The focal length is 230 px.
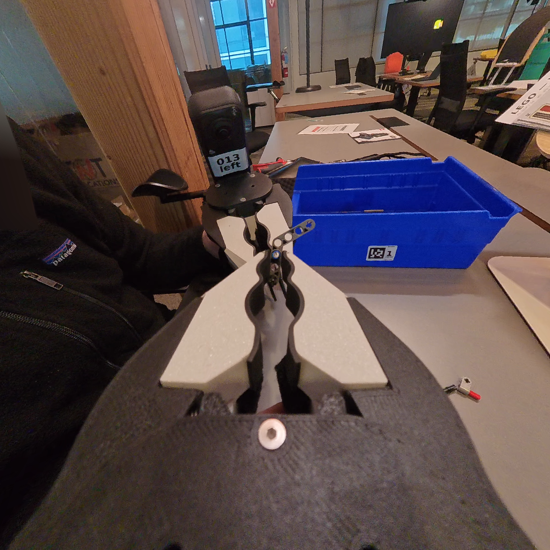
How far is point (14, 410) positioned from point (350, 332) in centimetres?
27.5

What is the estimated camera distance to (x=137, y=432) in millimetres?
53

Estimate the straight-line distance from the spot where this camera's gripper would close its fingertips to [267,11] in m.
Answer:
5.272

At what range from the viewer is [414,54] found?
4.764 meters

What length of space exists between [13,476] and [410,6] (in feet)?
23.787

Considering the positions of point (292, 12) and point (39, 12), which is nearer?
point (39, 12)

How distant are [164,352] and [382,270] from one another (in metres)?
0.364

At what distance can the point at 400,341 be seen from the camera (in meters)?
0.076

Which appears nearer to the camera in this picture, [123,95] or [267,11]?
[123,95]

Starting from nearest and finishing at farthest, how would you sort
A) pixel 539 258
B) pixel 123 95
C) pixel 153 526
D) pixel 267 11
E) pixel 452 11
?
pixel 153 526 → pixel 539 258 → pixel 123 95 → pixel 267 11 → pixel 452 11

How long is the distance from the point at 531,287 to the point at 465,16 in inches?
295.31

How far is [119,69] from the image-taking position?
1.448ft

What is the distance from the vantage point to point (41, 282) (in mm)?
225

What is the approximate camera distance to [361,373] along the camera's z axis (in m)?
0.066

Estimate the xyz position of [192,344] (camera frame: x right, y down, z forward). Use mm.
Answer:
(-26, 22, 74)

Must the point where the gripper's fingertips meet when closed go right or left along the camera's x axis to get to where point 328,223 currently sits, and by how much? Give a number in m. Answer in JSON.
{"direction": "right", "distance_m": 0.074}

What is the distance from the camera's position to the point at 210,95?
18.8 cm

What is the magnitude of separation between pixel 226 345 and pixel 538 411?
30.9 centimetres

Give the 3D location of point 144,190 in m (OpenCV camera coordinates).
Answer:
(-0.283, -0.184, 0.499)

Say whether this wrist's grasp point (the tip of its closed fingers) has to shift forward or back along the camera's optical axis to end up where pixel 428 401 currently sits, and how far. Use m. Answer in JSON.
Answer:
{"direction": "back", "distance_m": 0.093}

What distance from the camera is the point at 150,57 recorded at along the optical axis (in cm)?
46.1

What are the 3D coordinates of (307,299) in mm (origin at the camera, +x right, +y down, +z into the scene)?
(13, 10, 94)

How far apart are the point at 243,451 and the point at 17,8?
3.231 metres

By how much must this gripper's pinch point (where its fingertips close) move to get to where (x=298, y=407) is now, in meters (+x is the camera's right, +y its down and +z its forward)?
(0.023, 0.148, 0.079)

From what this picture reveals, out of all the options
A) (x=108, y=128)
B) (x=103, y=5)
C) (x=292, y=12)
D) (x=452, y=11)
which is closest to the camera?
(x=103, y=5)

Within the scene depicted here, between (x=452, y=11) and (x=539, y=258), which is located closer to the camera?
(x=539, y=258)

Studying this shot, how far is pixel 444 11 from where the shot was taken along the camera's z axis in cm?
431.0
